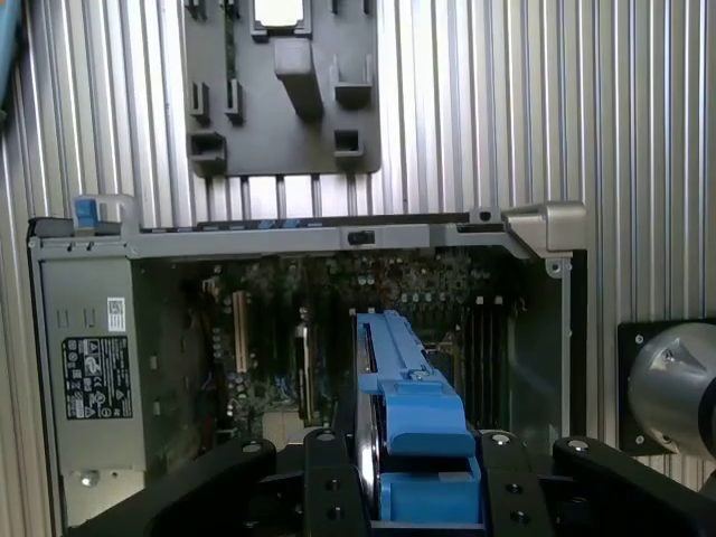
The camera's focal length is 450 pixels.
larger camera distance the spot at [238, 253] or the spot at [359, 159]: the spot at [359, 159]
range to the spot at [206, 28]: 0.466 m
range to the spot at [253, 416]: 0.488 m
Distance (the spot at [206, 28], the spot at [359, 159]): 0.213 m
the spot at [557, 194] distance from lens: 0.492 m
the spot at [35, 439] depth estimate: 0.506 m
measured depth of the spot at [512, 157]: 0.488 m
